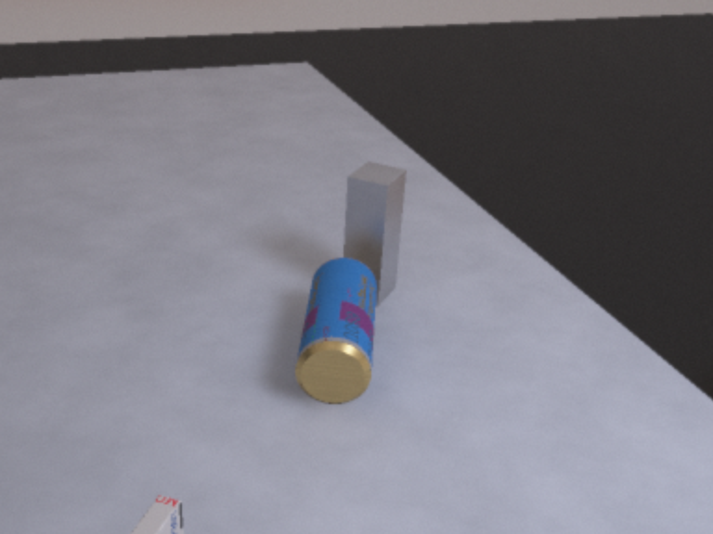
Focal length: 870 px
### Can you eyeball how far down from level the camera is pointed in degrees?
28°.

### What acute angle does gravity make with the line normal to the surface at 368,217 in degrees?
90°.

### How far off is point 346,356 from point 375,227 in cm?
15.1 cm.

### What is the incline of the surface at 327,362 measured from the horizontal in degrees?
90°.

